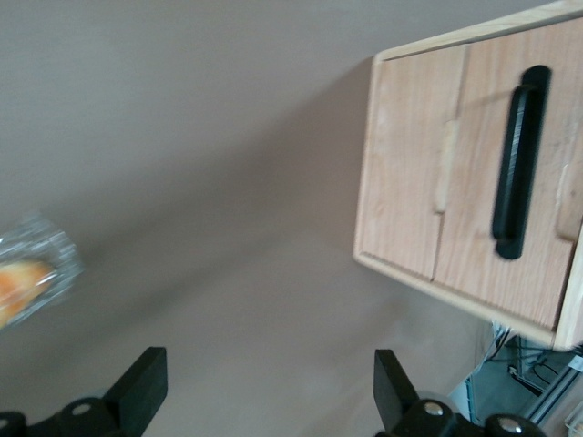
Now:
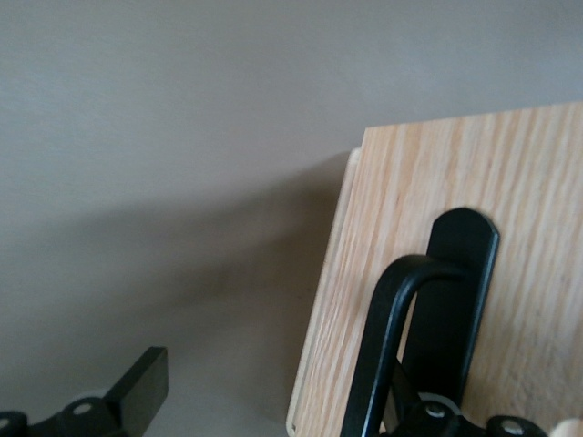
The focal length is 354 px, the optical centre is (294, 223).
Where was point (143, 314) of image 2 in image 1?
[263, 175]
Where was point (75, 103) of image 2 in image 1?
[209, 28]
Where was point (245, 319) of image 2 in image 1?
[322, 176]
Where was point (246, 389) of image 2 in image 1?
[328, 227]
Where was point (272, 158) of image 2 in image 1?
[327, 57]
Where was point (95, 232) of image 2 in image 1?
[230, 119]
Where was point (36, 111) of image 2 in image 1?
[189, 36]
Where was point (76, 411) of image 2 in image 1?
on the gripper
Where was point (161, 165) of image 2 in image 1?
[262, 68]
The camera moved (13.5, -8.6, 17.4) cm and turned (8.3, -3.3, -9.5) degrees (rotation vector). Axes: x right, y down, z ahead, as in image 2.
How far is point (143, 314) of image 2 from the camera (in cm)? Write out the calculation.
Match in image 1: (263, 175)
Lens distortion: small
Corrected for the turn = (263, 175) rotated by (-8.3, 3.3, 9.5) degrees = (288, 224)
Shift in x = 288 - 143 = 145 px
Pixels from centre = 288 - 294 = -6 px
Depth = (focal length * move right - pixels from centre * move ahead) / shift = (354 * 13.5 - (-6) * 17.4) / 145 = (4779 - (-104.4)) / 145 = 4883.4 / 145 = 33.7 cm
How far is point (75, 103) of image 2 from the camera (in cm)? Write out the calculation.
Match in image 1: (209, 28)
Lens distortion: small
Corrected for the turn = (209, 28) rotated by (-8.3, 3.3, 9.5) degrees = (262, 83)
Shift in x = 262 - 75 = 187 px
Pixels from centre = 262 - 294 = -32 px
Depth = (focal length * move right - pixels from centre * move ahead) / shift = (354 * 13.5 - (-32) * 17.4) / 187 = (4779 - (-556.8)) / 187 = 5335.8 / 187 = 28.5 cm
